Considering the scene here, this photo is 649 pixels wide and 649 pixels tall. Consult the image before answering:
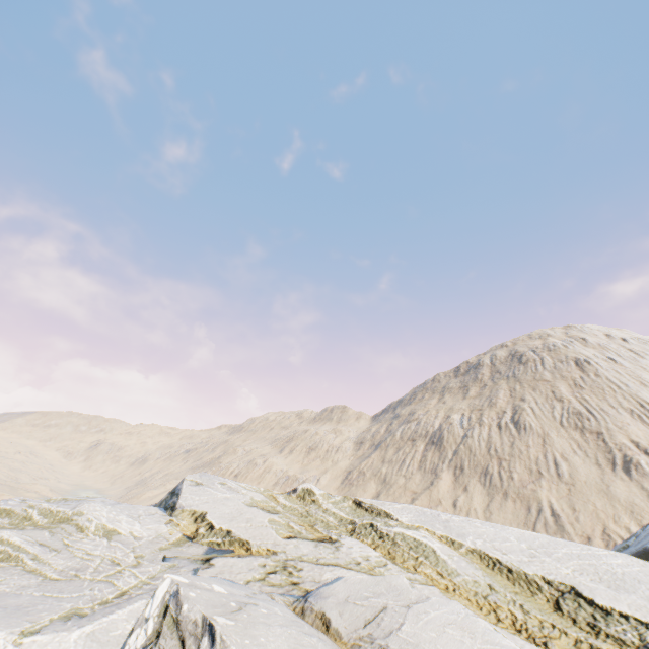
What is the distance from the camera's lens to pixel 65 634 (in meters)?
5.89

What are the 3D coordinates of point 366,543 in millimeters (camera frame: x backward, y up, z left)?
(-12094, -8144, -1568)

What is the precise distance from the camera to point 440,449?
55656mm

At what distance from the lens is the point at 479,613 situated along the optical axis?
9.73 metres

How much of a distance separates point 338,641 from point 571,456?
165ft

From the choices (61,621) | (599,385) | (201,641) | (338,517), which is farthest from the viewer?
(599,385)

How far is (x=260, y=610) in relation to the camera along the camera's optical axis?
557cm

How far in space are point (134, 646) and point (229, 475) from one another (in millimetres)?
74517

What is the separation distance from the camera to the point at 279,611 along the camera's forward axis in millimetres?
6020

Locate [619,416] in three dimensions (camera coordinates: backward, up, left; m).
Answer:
(-47.12, -13.33, -42.78)

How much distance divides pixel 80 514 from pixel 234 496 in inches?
207

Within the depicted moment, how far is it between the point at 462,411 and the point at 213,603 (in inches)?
2706

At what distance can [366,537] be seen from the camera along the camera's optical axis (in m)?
12.3

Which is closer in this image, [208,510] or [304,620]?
[304,620]

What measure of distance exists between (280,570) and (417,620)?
14.8 feet

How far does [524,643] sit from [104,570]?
10654mm

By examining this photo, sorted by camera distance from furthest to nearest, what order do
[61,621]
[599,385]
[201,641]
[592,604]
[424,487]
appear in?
[599,385] > [424,487] > [592,604] > [61,621] > [201,641]

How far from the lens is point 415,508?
1424 centimetres

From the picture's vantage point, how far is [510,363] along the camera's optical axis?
247 feet

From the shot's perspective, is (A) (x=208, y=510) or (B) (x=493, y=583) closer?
(B) (x=493, y=583)

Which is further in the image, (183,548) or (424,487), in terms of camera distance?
(424,487)

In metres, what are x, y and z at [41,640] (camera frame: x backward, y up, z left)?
(-5.71, -5.56, 4.99)

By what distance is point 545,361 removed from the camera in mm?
68000
